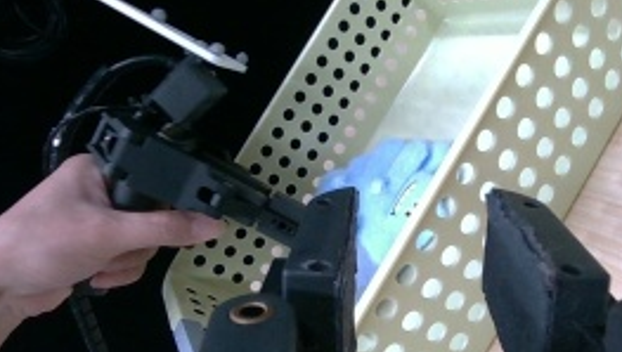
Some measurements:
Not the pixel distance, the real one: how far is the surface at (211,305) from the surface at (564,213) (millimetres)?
232 millimetres
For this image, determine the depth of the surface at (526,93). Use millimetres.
194 millimetres
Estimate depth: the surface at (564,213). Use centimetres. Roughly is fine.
22 centimetres
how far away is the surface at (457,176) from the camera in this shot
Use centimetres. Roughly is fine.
20 centimetres
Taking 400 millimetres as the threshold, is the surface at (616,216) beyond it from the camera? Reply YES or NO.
NO
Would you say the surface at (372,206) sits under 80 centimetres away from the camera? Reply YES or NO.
YES
